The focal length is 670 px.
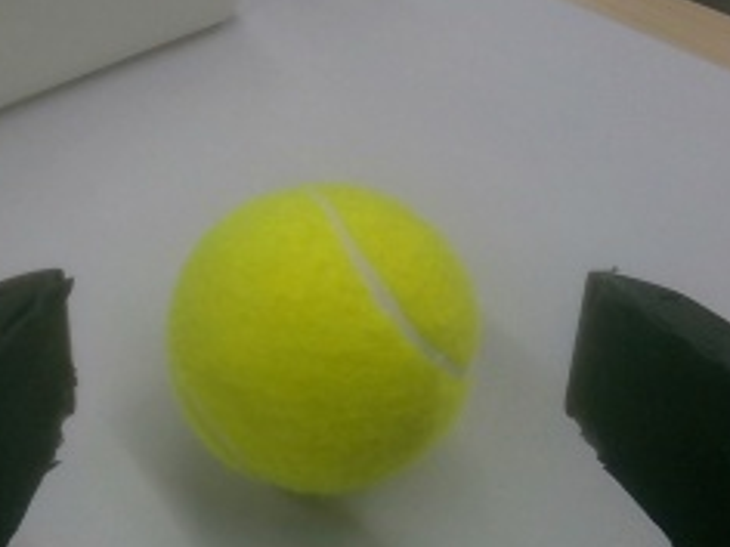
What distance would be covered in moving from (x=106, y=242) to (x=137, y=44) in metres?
0.10

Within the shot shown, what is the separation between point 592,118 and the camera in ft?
0.91

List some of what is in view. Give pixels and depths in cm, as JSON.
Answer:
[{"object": "ball", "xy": [320, 338], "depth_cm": 11.9}]

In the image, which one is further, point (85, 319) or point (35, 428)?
point (85, 319)

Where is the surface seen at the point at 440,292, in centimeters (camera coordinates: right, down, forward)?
(1.3, 0.3, 13.0)

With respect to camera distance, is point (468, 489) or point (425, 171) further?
point (425, 171)

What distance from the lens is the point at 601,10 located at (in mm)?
385

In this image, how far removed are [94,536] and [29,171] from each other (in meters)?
0.13

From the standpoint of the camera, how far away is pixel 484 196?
0.24 metres

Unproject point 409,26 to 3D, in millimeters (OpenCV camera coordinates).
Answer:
(19, -113, 311)

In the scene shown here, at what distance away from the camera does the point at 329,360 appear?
0.12 m

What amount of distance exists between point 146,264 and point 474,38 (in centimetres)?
18.8

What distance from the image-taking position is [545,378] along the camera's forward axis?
0.19 m

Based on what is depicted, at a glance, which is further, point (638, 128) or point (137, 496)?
point (638, 128)

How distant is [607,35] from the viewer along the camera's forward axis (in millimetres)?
320

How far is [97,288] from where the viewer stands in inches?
7.54

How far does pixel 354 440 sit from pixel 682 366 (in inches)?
2.34

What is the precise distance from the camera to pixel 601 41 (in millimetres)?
317
